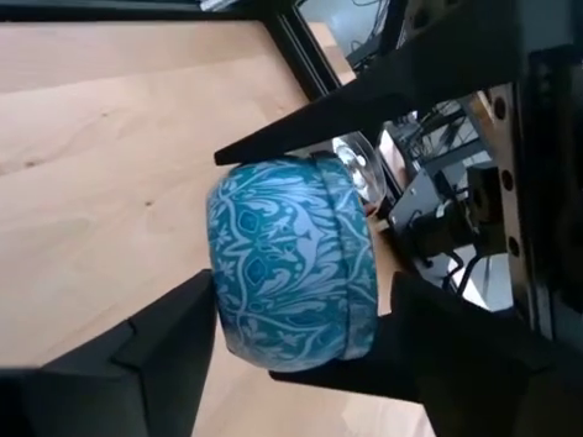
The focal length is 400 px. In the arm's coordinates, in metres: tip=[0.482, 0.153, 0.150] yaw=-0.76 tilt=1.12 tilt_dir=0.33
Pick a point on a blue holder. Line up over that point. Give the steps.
Blue holder: pixel (293, 272)
Going straight down, the gripper lands at: (311, 289)
Offset right in the picture ~ -0.016 m
Offset up in the picture ~ -0.002 m
Picture right, in the arm's axes = (cos(yaw), sin(yaw)) = (cos(-0.76), sin(-0.76)) = (0.725, -0.689)
Picture up, in the arm's axes = (-sin(yaw), cos(yaw)) = (0.689, 0.725)
Move = offset right * picture right + offset up * picture up = -0.016 * (0.725, -0.689) + (-0.002) * (0.689, 0.725) = (-0.013, 0.010) m
Goal = tip + move = (0.482, 0.153) + (-0.013, 0.010) = (0.469, 0.163) m
Length of the move = sqrt((-0.013)**2 + 0.010**2) = 0.016 m
Lined up before moving (within 0.02 m)? 0.016 < 0.02, so yes
